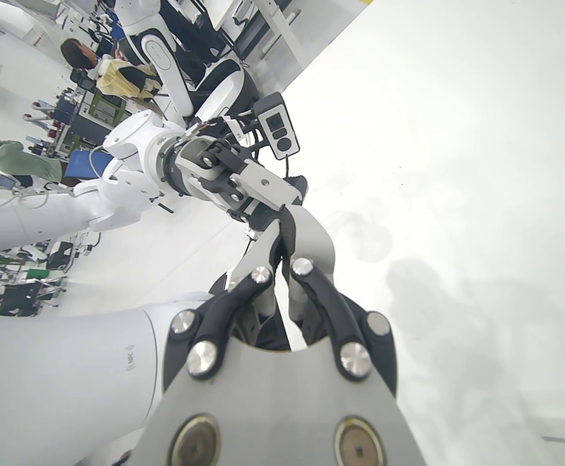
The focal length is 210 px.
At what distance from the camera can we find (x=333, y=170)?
1.186 feet

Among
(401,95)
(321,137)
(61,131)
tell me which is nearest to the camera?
(401,95)

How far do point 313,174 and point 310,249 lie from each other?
0.31m

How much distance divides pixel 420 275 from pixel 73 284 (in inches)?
217.97

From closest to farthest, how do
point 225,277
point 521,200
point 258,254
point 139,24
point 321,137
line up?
point 258,254 → point 521,200 → point 321,137 → point 225,277 → point 139,24

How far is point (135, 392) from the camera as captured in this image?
12.90 inches

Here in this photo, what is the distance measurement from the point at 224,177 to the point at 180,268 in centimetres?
195.7

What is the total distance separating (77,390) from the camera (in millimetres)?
283

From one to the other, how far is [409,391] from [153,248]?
103.20 inches

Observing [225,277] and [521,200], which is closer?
[521,200]

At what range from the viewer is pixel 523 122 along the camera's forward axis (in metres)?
0.23

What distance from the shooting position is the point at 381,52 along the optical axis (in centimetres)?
36.7

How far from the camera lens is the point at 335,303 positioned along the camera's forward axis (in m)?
0.07

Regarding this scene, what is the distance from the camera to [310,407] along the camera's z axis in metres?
0.05

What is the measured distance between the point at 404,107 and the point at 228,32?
9.726ft

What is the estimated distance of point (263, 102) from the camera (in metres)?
0.21

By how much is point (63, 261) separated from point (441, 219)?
575.5 centimetres

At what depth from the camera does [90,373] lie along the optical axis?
299mm

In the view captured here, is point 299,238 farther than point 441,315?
No

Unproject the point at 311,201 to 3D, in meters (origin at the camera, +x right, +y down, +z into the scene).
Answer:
(0.049, -0.038, 0.372)

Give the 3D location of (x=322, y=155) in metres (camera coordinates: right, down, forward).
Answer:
(0.071, -0.127, 0.383)

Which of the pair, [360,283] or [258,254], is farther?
[360,283]

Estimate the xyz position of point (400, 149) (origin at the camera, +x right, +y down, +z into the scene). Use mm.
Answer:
(175, -110, 304)
